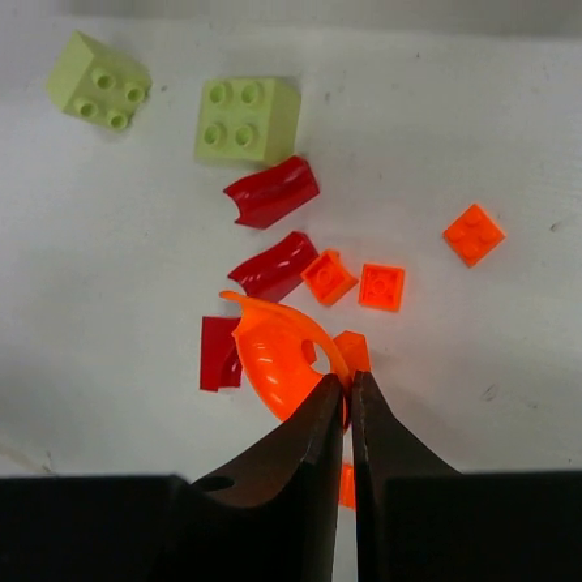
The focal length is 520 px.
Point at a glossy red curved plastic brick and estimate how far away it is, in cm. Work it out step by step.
Location: (269, 195)
Edges: (239, 209), (314, 177)
Size in the image = √((314 − 239)² + (209 − 177)²) = 82 px
Real size ≈ 3.3 cm
Depth = focal length × real size / size in the image = 520 × 3.3 / 82 = 20.9 cm
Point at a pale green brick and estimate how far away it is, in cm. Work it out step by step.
Location: (98, 85)
Edges: (82, 118), (115, 50)
Size in the image = √((115 − 82)² + (118 − 50)²) = 76 px
Real size ≈ 3.5 cm
Depth = focal length × real size / size in the image = 520 × 3.5 / 76 = 23.9 cm
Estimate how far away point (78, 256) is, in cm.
27.5
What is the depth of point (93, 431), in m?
0.27
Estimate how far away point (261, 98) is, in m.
0.20
